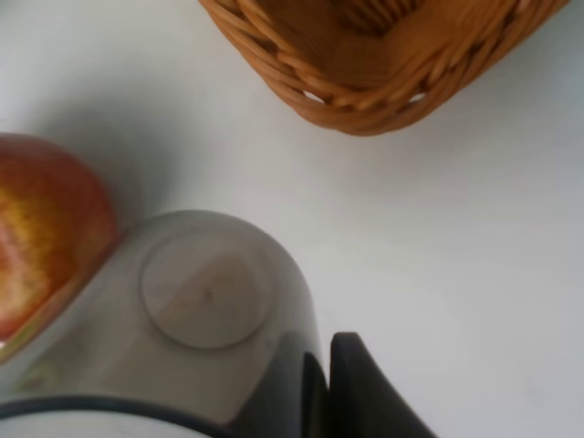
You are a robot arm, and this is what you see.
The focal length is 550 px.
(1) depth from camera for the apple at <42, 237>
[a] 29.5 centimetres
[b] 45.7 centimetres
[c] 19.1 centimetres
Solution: c
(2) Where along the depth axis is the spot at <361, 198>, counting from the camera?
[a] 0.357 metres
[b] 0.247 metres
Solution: b
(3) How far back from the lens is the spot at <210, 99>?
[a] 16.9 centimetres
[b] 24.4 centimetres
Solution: b
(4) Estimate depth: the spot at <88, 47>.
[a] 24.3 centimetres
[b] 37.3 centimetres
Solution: a
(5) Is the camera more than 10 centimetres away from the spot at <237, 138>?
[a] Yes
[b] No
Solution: a
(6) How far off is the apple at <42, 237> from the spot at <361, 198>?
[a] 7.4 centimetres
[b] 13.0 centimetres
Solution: b
